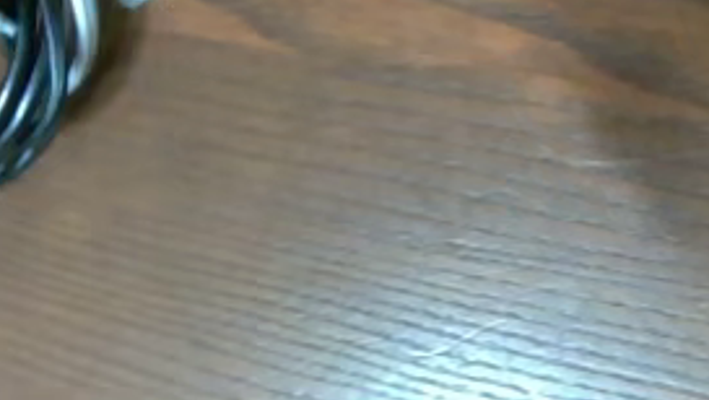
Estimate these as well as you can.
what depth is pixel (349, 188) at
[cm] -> 20.6
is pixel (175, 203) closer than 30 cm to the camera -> yes
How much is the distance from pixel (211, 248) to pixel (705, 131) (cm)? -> 12.5
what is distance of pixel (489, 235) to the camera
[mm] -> 191
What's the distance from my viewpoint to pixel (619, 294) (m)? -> 0.178
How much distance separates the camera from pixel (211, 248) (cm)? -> 22.4
